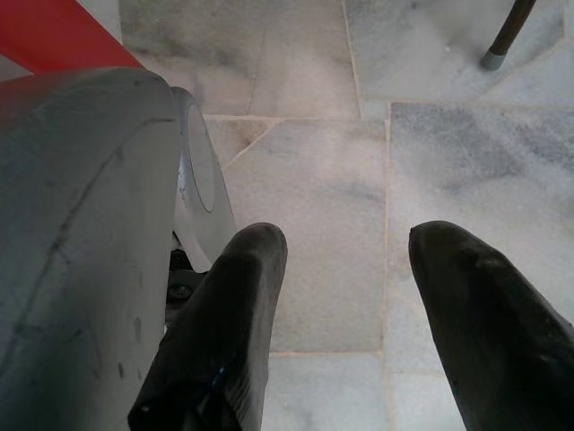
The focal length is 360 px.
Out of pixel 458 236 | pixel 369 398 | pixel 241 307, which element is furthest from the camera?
pixel 369 398

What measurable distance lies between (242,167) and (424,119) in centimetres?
27.3

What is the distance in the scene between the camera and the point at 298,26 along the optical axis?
520 millimetres

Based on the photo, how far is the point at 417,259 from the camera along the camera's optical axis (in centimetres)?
9.2

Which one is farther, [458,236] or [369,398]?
[369,398]

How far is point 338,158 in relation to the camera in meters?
0.516

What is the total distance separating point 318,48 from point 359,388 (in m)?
0.482

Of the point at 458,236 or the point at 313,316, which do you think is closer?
the point at 458,236

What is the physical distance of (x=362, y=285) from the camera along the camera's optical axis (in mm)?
508

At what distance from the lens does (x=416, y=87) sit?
0.527 m

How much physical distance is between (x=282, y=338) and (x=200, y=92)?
1.180 feet

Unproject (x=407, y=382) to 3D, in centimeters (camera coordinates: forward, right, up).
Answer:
(49.9, 16.4, -23.9)

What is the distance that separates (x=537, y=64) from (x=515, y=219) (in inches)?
9.30

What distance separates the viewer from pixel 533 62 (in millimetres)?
541

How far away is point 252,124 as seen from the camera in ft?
1.670

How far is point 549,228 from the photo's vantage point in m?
0.528

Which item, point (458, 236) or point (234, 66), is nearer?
point (458, 236)

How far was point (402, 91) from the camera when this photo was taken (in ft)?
1.723

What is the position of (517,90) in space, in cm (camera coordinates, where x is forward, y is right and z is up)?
(53.8, 33.9, 17.8)

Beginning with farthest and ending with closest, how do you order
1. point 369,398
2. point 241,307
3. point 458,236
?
1. point 369,398
2. point 458,236
3. point 241,307

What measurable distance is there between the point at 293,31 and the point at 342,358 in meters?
0.466

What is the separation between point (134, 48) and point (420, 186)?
0.452 meters

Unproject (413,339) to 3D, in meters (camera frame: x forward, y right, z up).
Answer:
(0.505, 0.174, -0.182)
